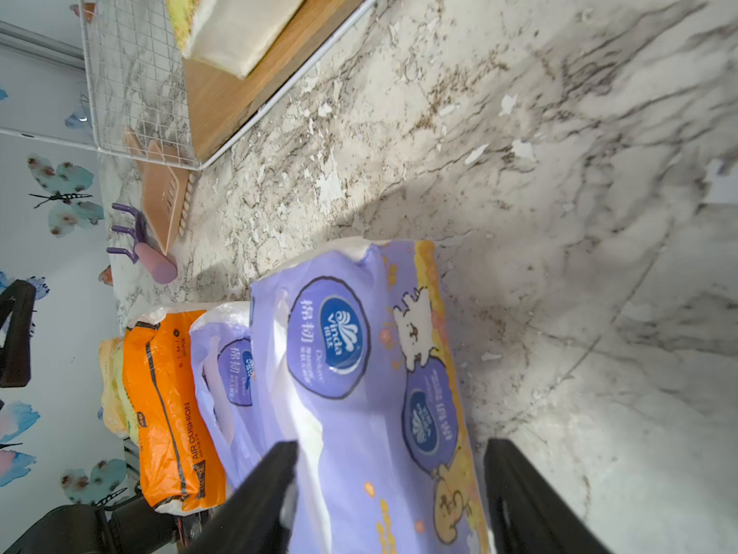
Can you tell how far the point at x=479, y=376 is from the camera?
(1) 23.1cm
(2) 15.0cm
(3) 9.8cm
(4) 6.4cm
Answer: (2)
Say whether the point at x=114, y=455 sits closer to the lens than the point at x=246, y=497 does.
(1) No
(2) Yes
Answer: (1)
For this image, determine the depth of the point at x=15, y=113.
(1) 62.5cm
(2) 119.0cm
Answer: (1)
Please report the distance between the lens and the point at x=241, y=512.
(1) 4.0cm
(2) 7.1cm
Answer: (2)
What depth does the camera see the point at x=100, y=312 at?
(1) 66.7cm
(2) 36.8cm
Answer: (1)
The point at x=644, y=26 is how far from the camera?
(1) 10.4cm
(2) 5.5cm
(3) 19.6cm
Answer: (1)
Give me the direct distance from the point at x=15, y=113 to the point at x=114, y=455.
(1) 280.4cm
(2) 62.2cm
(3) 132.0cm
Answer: (2)
